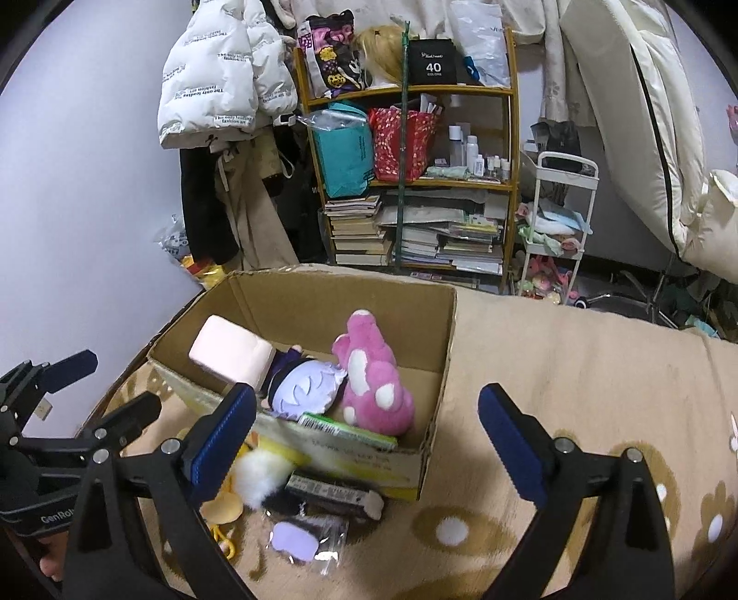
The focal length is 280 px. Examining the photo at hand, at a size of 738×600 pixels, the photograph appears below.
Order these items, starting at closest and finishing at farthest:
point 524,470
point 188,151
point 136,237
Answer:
point 524,470
point 188,151
point 136,237

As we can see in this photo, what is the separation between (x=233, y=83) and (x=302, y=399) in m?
0.784

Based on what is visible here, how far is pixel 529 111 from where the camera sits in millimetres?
763

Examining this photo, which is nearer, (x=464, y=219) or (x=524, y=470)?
(x=524, y=470)

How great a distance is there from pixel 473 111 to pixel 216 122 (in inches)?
35.40

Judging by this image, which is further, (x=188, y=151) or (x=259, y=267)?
(x=259, y=267)

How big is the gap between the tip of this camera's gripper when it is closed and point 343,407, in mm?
135

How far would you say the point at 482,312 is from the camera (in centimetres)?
36.6

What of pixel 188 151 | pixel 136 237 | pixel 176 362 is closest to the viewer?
pixel 176 362

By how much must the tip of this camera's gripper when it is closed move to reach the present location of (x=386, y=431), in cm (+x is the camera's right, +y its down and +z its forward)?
(1.4, 6.1, 7.7)

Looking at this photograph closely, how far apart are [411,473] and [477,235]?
94.3 cm

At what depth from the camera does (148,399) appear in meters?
0.117

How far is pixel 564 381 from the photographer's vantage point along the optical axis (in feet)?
0.840

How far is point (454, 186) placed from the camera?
0.879 m

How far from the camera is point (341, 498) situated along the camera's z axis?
16.4 cm

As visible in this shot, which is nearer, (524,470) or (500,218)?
(524,470)

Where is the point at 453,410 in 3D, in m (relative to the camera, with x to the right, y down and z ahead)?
(0.085, 0.103, 0.259)

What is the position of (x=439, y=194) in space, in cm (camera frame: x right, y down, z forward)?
(25.2, -38.9, 91.6)

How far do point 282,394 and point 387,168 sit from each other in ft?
2.730

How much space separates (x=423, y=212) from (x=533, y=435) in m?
0.978

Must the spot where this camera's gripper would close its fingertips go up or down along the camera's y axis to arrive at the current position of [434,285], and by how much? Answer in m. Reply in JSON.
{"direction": "up", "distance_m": 0.054}

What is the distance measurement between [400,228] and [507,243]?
39.6cm

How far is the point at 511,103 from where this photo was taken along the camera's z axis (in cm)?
59.7

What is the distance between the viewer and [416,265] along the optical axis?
104.9cm

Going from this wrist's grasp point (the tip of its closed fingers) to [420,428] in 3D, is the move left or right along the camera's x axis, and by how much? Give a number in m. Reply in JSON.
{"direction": "right", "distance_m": 0.047}

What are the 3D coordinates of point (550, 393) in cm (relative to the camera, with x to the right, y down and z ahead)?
(19.7, 9.3, 25.0)

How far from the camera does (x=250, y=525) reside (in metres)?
0.183
